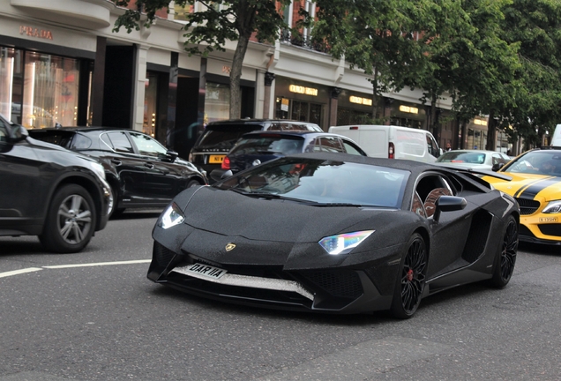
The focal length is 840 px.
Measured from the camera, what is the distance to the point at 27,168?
8.43m

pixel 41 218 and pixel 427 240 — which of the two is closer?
pixel 427 240

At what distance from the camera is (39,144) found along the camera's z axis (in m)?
8.73

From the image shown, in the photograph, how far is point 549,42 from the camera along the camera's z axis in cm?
4359

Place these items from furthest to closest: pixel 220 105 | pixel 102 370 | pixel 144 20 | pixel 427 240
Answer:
pixel 220 105, pixel 144 20, pixel 427 240, pixel 102 370

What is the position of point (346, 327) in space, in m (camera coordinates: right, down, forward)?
(0.46, 0.97, 5.90)

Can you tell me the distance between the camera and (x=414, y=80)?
113 ft

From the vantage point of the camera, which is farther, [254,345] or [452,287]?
[452,287]

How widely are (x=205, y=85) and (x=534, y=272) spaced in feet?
69.7

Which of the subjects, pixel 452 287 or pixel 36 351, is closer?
pixel 36 351

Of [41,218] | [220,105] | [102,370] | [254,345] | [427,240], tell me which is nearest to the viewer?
[102,370]

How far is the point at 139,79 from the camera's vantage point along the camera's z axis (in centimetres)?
2677

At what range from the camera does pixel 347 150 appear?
16297 mm

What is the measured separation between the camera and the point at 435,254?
6.81m

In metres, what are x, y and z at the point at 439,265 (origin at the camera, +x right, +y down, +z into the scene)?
(1.33, 0.63, 6.97)

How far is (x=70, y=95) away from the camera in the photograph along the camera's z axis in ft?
80.8

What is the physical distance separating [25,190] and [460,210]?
4277 millimetres

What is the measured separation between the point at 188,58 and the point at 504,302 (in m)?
22.6

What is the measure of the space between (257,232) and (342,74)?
3187cm

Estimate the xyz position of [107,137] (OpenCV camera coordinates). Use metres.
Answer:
(-2.81, -0.87, 13.55)

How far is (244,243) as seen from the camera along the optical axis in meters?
5.91

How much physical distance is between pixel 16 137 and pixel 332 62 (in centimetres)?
2880

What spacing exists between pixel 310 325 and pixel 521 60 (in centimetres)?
3966
